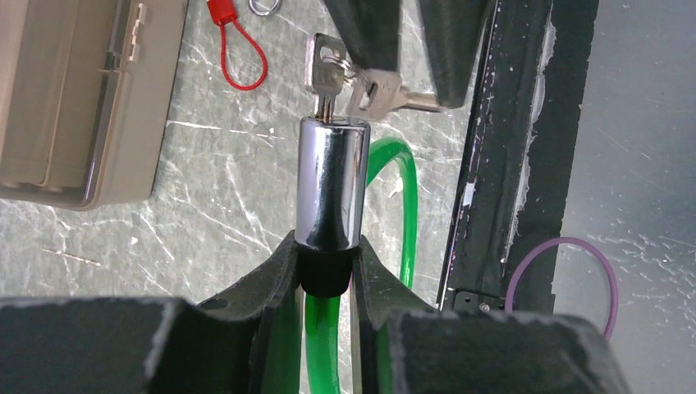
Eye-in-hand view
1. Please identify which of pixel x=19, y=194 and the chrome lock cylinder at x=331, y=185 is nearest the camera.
The chrome lock cylinder at x=331, y=185, by the look of it.
